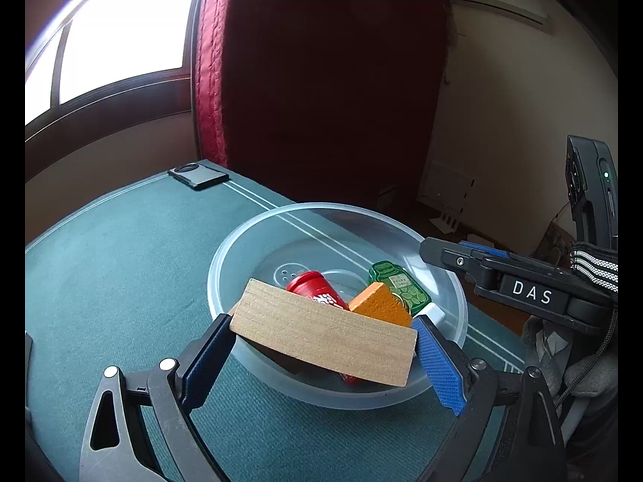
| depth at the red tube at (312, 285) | 170 millimeters |
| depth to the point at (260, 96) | 411 millimeters |
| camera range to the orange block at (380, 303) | 144 millimeters |
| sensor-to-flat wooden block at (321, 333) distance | 98 millimeters |
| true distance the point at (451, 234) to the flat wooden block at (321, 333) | 1828 millimeters |
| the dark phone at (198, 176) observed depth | 377 millimeters |
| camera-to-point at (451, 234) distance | 1603 millimeters |
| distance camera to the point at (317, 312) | 104 millimeters |
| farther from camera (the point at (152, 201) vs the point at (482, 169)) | The point at (482, 169) |
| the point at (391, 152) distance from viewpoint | 1048 millimeters |
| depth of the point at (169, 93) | 420 millimeters |
